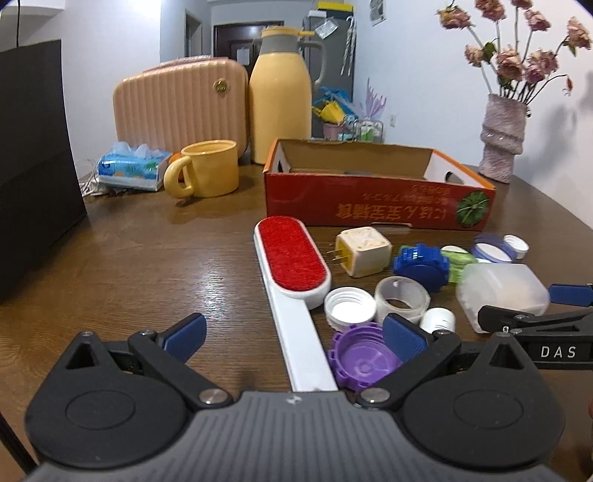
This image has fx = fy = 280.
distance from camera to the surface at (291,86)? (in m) 0.498 m, roughly.
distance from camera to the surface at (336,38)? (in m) 2.349 m, roughly.
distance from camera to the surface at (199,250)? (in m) 0.304 m, roughly.
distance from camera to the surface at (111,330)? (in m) 0.196 m, roughly.
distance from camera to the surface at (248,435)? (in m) 0.046 m, roughly.
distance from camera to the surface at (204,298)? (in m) 0.238 m, roughly.
